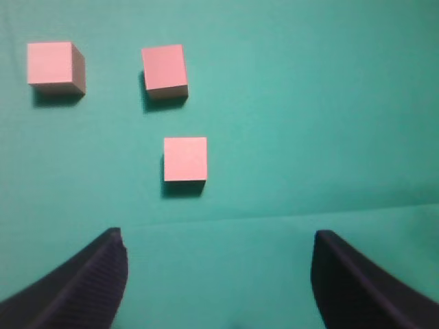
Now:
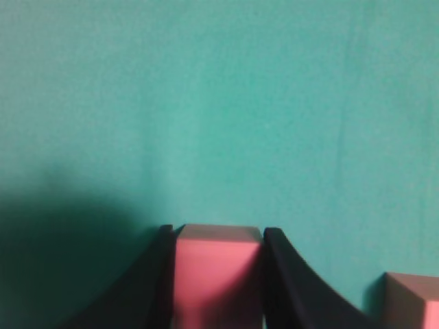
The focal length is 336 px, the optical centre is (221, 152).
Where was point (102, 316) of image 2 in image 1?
on the gripper
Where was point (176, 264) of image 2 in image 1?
on the gripper
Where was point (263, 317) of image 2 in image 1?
on the gripper
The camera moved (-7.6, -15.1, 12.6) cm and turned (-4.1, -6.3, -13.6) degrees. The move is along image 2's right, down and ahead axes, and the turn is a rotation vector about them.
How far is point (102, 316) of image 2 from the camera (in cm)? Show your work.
Same point in image 1: it moves with the camera, so can't triangulate
Estimated depth ≈ 6.8 cm
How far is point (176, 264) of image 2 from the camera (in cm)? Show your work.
Same point in image 1: it moves with the camera, so can't triangulate
Estimated depth ≈ 9.6 cm
